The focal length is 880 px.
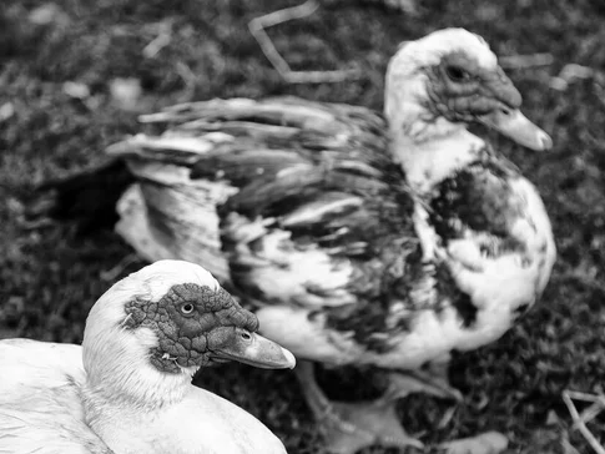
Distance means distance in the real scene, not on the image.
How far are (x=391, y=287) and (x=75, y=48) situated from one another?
8.31ft

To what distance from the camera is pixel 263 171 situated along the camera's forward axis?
315 centimetres

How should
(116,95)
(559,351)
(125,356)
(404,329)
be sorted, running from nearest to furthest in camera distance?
(125,356) < (404,329) < (559,351) < (116,95)

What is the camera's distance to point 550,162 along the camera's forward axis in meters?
4.32

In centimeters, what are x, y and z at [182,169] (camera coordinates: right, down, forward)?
(-44, -21, 327)

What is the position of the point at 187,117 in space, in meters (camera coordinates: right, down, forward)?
(-0.46, -0.43, 3.51)

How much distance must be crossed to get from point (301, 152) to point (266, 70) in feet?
5.26

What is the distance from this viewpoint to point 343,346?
3072 millimetres

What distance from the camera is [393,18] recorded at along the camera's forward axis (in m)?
4.97

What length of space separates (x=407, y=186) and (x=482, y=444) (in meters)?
1.03

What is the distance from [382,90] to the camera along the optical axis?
460 centimetres

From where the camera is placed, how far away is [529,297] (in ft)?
10.4

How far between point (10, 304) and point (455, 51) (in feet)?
6.86

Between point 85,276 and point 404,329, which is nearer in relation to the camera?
point 404,329

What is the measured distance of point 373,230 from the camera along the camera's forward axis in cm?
303

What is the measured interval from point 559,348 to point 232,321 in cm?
168

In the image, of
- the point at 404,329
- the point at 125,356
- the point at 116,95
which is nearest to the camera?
the point at 125,356

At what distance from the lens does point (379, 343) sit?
10.0 ft

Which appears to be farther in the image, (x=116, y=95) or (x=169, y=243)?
(x=116, y=95)

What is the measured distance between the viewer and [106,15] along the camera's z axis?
4907mm

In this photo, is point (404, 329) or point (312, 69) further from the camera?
point (312, 69)

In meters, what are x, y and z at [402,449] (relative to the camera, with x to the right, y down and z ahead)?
(0.38, 0.85, 3.34)

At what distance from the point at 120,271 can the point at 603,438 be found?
6.91 ft
